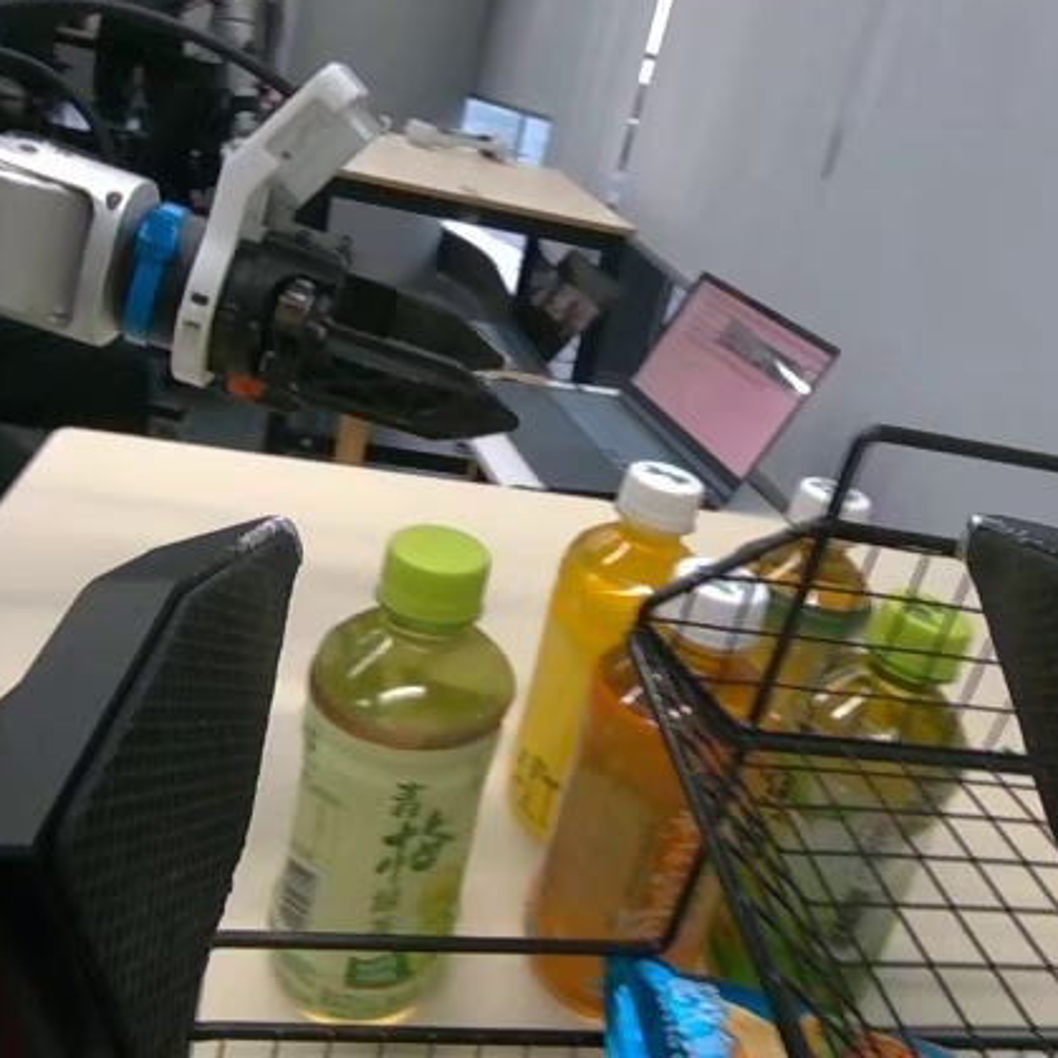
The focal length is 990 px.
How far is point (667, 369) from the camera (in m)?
1.283
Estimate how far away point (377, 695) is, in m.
0.287
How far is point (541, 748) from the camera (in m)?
0.393
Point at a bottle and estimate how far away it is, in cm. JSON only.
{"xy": [617, 564], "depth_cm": 34.2}
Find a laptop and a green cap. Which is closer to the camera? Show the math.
Laptop: at (728, 374), depth ≈ 119.1 cm
Green cap: at (438, 566), depth ≈ 29.1 cm
Depths: 29.1 < 119.1
Closer: green cap
